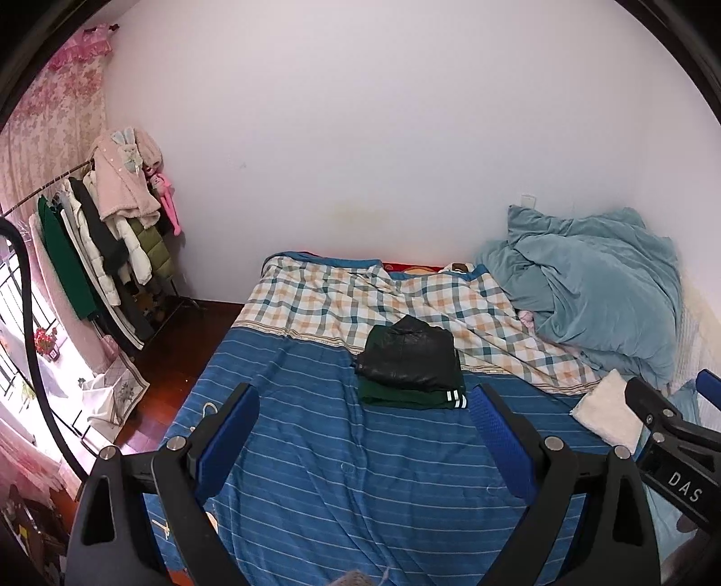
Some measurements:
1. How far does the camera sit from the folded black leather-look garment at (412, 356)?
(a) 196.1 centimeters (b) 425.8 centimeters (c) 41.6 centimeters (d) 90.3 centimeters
d
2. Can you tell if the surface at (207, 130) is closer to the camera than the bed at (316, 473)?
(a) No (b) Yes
a
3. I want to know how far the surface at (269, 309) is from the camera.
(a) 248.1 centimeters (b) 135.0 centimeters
b
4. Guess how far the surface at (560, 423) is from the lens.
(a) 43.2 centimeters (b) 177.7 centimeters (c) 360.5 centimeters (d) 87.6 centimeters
d
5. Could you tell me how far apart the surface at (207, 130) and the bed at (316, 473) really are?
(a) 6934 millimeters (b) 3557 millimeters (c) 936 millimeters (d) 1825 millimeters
d
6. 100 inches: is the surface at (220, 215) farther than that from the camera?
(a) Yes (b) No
b
